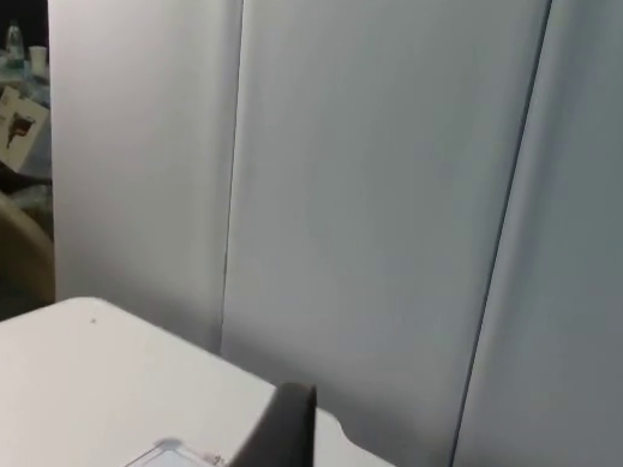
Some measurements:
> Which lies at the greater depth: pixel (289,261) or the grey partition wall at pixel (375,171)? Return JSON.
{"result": "pixel (289,261)"}
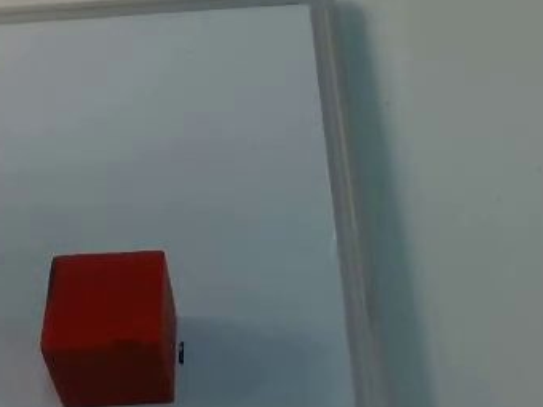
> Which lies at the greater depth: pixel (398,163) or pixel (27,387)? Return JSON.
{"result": "pixel (398,163)"}
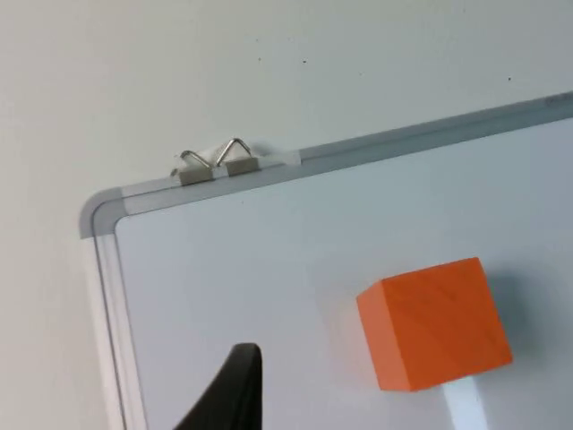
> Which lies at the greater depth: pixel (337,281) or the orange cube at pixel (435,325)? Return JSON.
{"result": "pixel (337,281)"}
